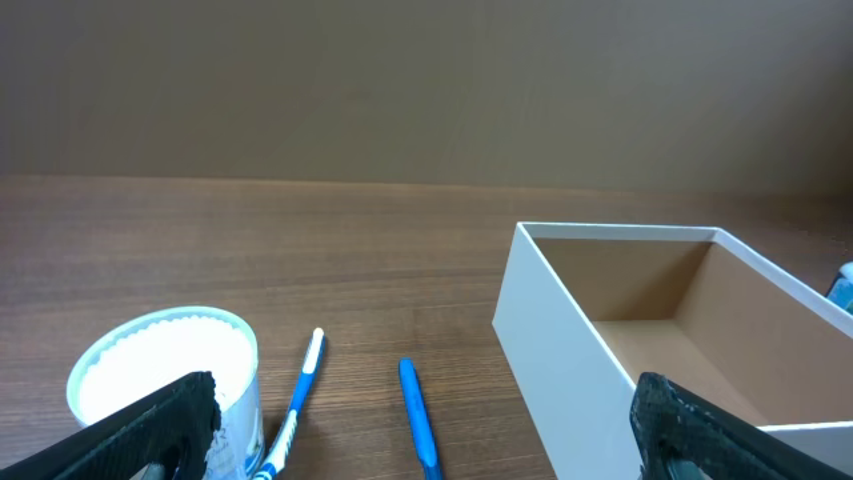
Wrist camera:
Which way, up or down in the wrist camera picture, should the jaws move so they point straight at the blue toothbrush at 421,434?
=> For the fingers to point right at the blue toothbrush at 421,434, the wrist-cam view says move down.
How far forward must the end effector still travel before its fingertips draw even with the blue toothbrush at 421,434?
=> The along-axis distance from the fingertips to the blue toothbrush at 421,434 works out to 11.5 cm.
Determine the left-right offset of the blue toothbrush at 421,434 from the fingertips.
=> The side offset from the fingertips to the blue toothbrush at 421,434 works out to 0.3 cm left.
